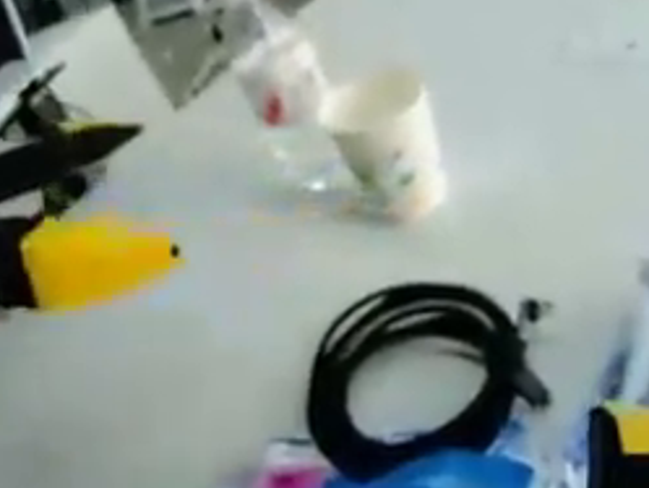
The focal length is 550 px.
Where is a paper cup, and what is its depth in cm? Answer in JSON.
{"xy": [389, 147], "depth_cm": 30.9}
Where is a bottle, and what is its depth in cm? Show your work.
Location: (272, 56)
Edge pixels: (243, 93), (319, 58)
Size in pixels = √((319 − 243)² + (93 − 58)²) = 84 px
Actual size ≈ 5.7 cm
Distance = focal length × actual size / size in pixels = 550 × 5.7 / 84 = 37.3 cm
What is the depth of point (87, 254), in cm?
16.6
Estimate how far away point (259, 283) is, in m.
0.361
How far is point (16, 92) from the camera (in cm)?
57.6
